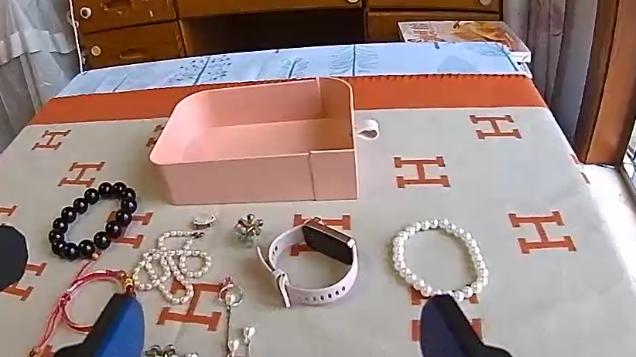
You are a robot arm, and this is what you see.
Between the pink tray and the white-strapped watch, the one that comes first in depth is the white-strapped watch.
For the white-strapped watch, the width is 6.2 cm.
